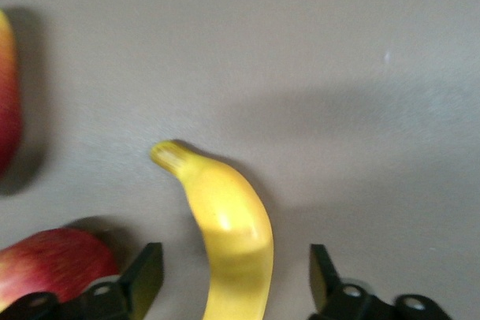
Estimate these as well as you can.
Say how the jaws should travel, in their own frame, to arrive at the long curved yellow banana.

0.3 centimetres to the left, 3.2 centimetres up and 0.3 centimetres back from the fingertips.

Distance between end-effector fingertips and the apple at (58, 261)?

I'd put it at 8.8 centimetres.

